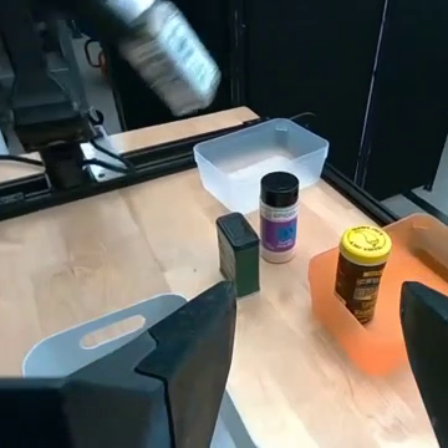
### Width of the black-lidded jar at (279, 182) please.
4.3 centimetres

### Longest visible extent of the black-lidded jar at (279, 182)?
11.4 centimetres

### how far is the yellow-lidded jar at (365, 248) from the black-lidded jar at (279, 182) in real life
13.6 centimetres

